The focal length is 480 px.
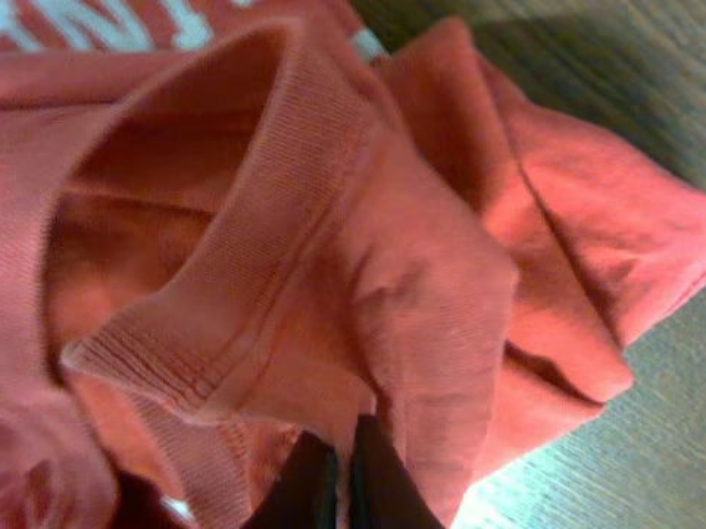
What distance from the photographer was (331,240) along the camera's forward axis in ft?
0.347

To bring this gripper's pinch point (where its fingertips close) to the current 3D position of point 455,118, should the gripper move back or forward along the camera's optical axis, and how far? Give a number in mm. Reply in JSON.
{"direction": "forward", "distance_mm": 21}

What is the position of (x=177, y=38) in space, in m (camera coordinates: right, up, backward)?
(-0.047, 0.060, -0.124)

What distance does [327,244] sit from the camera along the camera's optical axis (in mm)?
106

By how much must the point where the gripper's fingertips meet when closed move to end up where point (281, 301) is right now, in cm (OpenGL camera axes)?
(-1.3, 2.6, -1.0)

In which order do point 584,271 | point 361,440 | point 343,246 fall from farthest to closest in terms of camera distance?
point 584,271
point 343,246
point 361,440

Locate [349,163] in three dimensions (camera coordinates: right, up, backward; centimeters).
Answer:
(-0.1, 2.1, -10.2)

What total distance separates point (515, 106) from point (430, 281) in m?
0.051

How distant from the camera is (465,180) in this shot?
0.390 ft

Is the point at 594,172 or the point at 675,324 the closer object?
the point at 594,172

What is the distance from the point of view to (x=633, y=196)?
0.119m

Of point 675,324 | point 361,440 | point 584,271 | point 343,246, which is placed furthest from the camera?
point 675,324

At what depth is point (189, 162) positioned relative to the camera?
11.3 cm

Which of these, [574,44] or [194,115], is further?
[574,44]

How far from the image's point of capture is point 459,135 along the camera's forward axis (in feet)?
0.382

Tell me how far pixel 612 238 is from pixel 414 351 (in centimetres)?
6.0

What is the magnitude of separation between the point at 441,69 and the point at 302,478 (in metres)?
0.095

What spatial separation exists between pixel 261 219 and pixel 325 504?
5.7cm

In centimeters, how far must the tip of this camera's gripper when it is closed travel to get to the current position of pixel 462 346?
3.4

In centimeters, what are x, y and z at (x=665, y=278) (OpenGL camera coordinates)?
(8.1, -0.4, -12.4)

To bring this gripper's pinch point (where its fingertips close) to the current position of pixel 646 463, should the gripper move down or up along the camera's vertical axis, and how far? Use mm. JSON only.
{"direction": "down", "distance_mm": 46}

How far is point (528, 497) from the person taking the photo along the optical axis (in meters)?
0.204

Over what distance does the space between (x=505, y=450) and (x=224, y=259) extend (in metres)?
0.099

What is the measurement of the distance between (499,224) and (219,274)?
0.070 metres

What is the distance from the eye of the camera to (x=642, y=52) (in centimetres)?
13.5

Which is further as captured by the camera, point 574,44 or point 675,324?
point 675,324

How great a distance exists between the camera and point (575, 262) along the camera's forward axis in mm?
127
